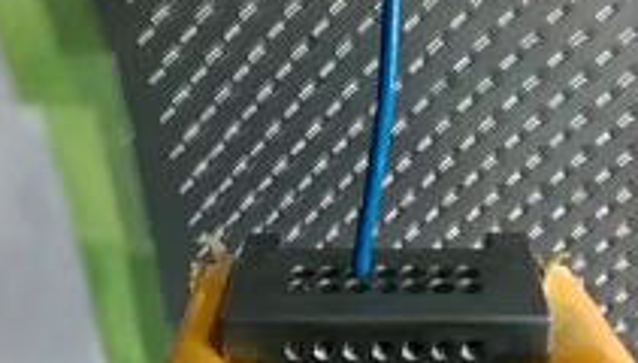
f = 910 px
### For the spot at x=346, y=131 and the spot at x=19, y=228, whose distance to the camera is larger? Reply in plain English.
The spot at x=19, y=228 is more distant.

### Give the depth of the spot at x=315, y=152 relative to the camera. Measure in inches. Reply in plain English.
16.9 inches or so.

### Does the spot at x=436, y=4 fall at a range of less than 7 inches from the camera?
no

### Give me the range from the camera to the spot at x=77, y=294. Measure in inches. Reply in plain English.
Roughly 20.0 inches.

### How far is the spot at x=288, y=16 located from the spot at x=346, y=131, in inches? Reply in plain English.
Around 2.4 inches, point to point.

### What's the distance from my viewpoint to the spot at x=288, y=16, in inches? Reply in plain English.
The depth is 15.6 inches.

